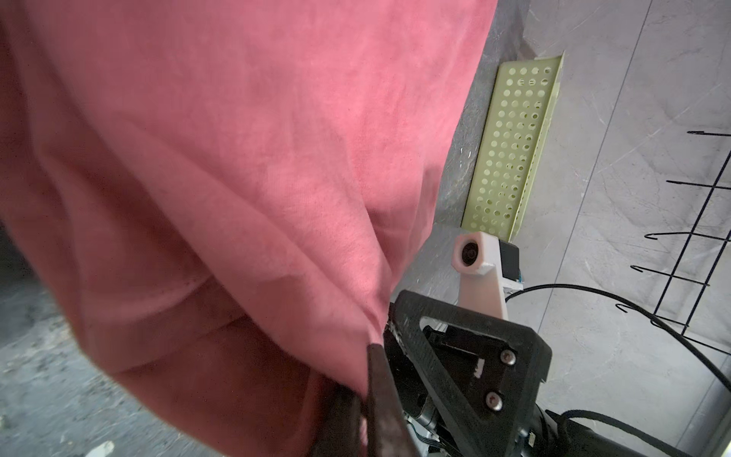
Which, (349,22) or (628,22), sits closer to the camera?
(349,22)

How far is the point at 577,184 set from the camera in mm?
529

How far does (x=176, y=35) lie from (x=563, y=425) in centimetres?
27.9

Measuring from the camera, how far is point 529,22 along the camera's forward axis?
0.534m

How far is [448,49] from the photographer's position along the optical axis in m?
0.153

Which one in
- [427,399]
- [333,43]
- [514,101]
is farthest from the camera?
[514,101]

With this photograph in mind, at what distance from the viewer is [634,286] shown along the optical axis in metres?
0.505

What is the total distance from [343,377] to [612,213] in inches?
25.94

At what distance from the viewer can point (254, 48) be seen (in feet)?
0.253

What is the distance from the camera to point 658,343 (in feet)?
1.631

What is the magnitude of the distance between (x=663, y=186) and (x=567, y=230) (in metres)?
0.157

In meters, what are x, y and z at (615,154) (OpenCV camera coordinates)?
(0.481, -0.117, 0.491)

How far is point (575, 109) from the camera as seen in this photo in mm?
512

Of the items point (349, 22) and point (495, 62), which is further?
point (495, 62)

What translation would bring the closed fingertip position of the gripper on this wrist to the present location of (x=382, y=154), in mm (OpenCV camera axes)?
(10, -83, 44)

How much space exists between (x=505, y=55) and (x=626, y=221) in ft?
1.255

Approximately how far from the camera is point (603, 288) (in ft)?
1.746

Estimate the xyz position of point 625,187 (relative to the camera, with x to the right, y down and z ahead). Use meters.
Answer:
(0.499, -0.057, 0.490)

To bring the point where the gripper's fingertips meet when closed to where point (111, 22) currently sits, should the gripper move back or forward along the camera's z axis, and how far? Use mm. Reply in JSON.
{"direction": "back", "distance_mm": 37}

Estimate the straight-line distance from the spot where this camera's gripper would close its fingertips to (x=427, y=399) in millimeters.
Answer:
92

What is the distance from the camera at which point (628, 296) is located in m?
0.511

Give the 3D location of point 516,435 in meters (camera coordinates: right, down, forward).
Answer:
(0.067, 0.090, 0.113)

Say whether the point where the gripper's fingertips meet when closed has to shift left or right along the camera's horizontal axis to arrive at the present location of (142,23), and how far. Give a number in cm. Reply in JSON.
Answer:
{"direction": "left", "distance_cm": 5.2}

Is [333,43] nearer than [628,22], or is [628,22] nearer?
[333,43]

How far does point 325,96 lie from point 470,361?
143mm

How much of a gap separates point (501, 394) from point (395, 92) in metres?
0.147

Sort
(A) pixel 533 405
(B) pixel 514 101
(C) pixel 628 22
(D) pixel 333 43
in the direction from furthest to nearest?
(C) pixel 628 22, (B) pixel 514 101, (A) pixel 533 405, (D) pixel 333 43
